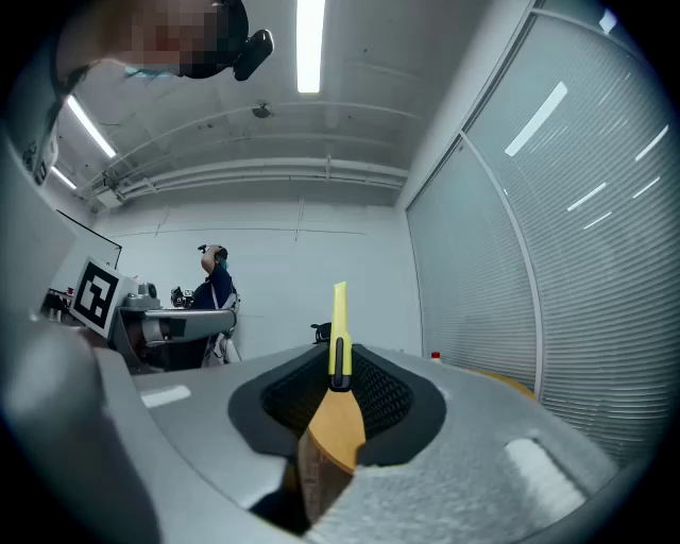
Taking the knife @ [340, 325] as the reference, point [374, 268] is farther away by 1.70m.
Point [409, 305] has a depth from the camera of 1.64m.
From point [374, 268] to the knife @ [340, 325] it is 1.74m.
Out of point [200, 323] and point [447, 210], the one further from the camera is point [447, 210].
The camera sees point [225, 145] at a depth of 1.79m.
From the camera's viewpoint, the farther of point [420, 207] and point [305, 221] is point [305, 221].
